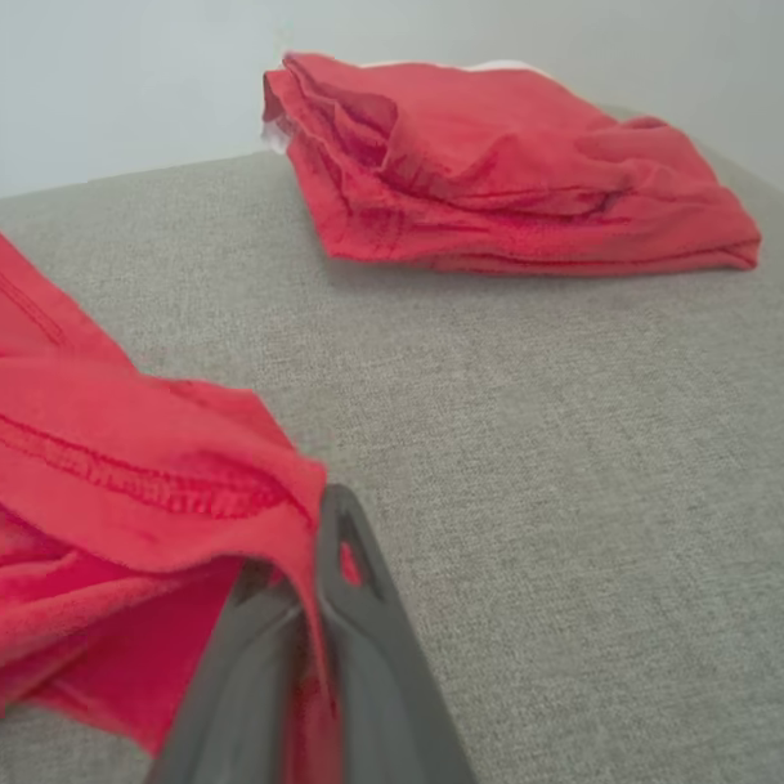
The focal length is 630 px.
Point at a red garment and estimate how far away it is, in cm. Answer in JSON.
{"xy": [469, 171], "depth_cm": 20.1}
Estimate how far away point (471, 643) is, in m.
0.147
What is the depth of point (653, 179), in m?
0.210
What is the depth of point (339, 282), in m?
0.244
